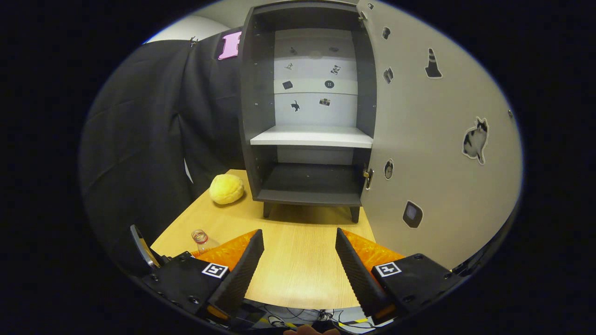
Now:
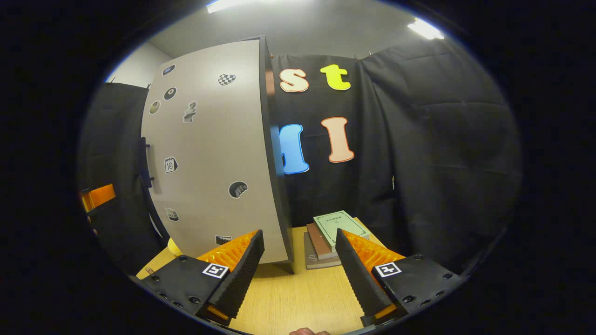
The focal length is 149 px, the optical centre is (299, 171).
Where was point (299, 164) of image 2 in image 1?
hidden
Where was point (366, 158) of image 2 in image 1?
hidden
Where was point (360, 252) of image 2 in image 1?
on the gripper
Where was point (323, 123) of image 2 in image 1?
hidden
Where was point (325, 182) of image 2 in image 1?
hidden
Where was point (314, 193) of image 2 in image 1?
hidden
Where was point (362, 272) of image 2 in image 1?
on the gripper
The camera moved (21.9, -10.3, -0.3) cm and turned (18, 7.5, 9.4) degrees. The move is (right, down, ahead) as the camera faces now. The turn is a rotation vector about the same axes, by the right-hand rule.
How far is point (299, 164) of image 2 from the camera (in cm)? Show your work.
Match in image 1: hidden, so can't triangulate
Estimated depth ≈ 79.7 cm
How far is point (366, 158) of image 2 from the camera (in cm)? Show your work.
Match in image 1: hidden, so can't triangulate
Estimated depth ≈ 82.6 cm
